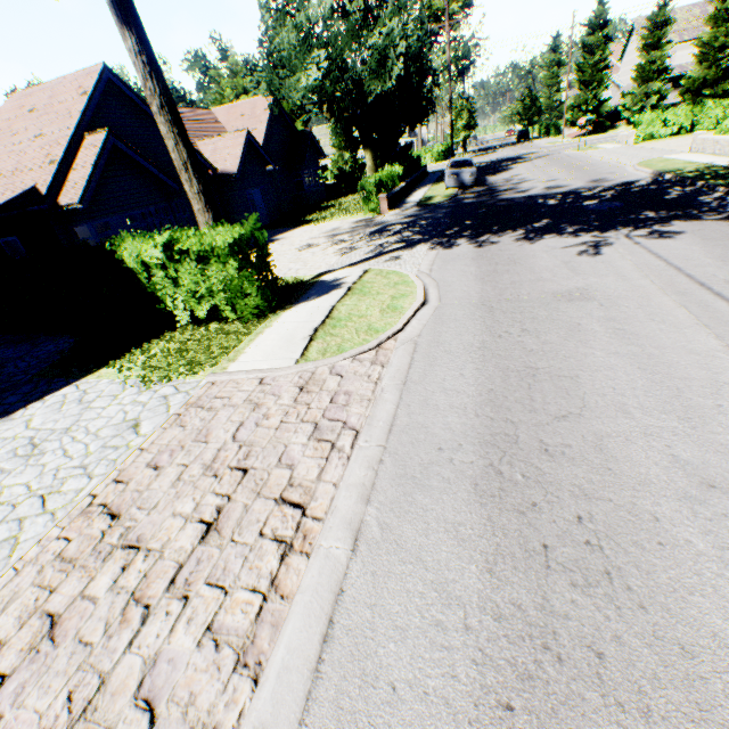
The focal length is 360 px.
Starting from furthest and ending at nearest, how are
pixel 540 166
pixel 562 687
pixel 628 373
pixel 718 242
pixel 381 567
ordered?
pixel 540 166 > pixel 718 242 > pixel 628 373 > pixel 381 567 > pixel 562 687

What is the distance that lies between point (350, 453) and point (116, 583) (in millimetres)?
2549

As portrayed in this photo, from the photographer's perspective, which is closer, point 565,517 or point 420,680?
point 420,680

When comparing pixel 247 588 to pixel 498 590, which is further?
pixel 247 588

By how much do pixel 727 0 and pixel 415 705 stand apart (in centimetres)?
6009

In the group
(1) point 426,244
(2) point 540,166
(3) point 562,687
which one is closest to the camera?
(3) point 562,687

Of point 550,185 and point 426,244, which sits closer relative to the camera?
point 426,244

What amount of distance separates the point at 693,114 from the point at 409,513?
39195 mm

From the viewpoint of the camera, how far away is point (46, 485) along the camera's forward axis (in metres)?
4.90

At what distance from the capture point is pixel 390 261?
1136cm

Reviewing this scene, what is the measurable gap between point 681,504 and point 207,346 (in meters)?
7.91

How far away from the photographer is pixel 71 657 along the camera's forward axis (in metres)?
2.90

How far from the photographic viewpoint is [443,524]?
3396 millimetres

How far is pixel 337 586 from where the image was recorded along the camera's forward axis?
10.1 ft

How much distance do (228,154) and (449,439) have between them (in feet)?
76.3

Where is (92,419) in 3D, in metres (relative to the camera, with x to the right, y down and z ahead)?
(-4.61, 0.94, 6.19)

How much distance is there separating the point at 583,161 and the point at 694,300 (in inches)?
960

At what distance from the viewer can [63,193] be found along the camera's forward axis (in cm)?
1287

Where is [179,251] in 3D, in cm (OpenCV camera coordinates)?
(-423, -259, 834)

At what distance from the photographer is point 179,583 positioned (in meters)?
3.29

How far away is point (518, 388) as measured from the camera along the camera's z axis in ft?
16.2

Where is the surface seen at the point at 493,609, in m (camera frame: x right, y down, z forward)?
(0.97, 1.84, 2.73)

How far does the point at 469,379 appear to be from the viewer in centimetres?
531
